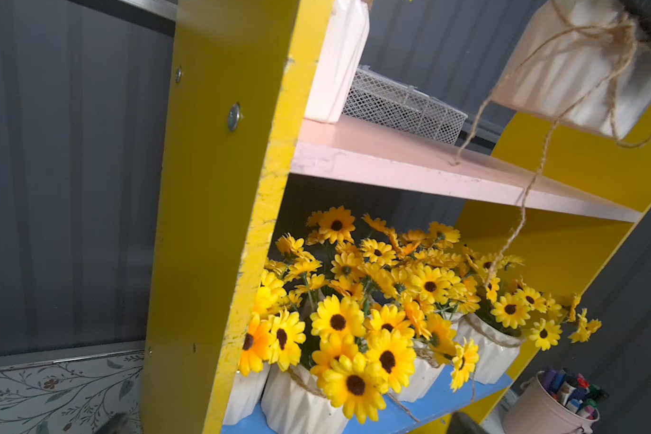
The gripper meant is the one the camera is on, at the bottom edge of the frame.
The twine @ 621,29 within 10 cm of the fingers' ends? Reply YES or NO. NO
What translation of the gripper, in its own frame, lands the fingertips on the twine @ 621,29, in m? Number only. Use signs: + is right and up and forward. [0.183, 0.109, 0.144]
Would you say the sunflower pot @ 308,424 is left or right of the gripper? right
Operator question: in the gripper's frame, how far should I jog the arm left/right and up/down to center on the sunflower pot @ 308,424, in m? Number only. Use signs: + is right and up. [0.018, -0.173]
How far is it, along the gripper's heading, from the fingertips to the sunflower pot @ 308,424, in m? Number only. 0.125
